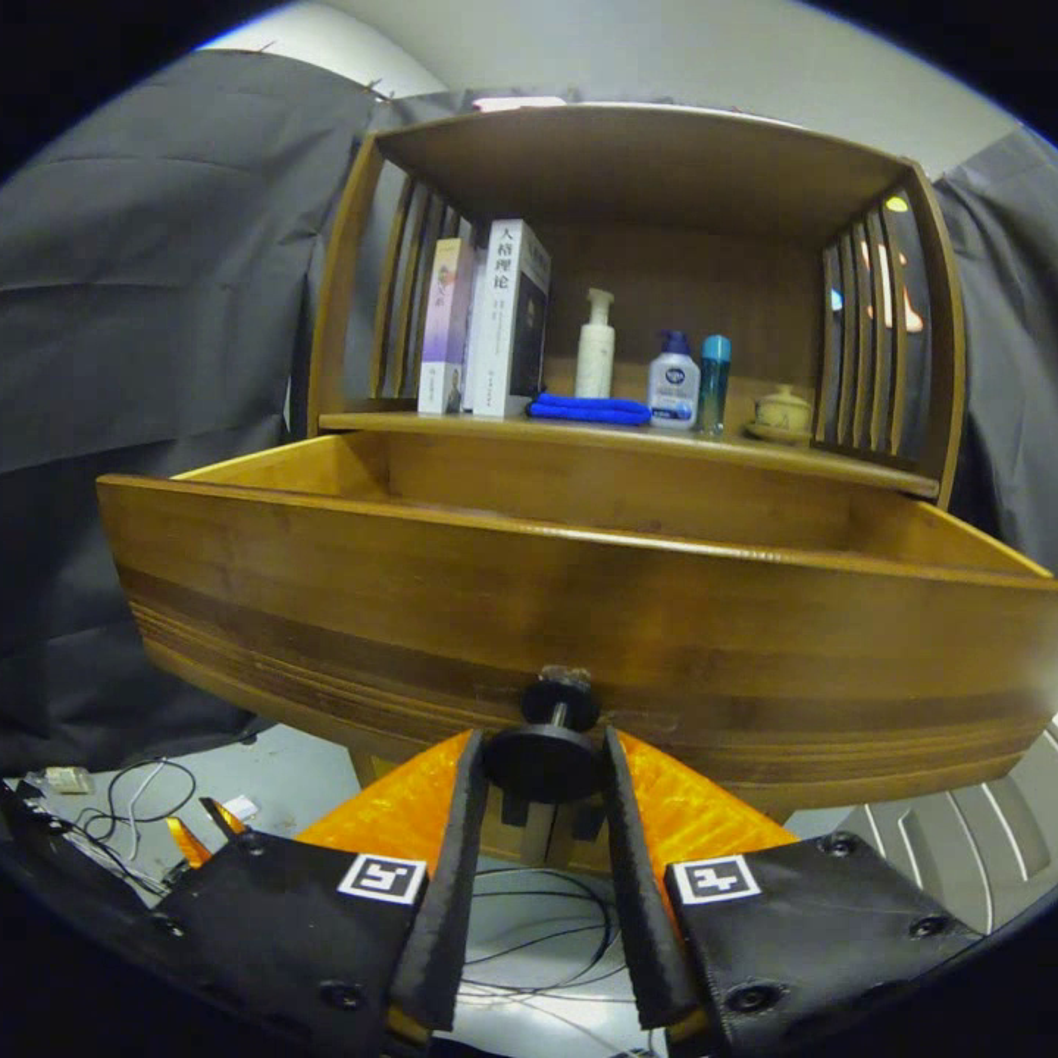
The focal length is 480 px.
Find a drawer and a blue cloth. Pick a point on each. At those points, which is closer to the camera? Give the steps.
Drawer: at (814, 637), depth ≈ 14.0 cm
Blue cloth: at (592, 409), depth ≈ 51.4 cm
Compare the depths: 14.0 < 51.4
Answer: drawer
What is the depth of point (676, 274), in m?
0.589
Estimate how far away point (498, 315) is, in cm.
45.3
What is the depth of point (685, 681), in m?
0.154
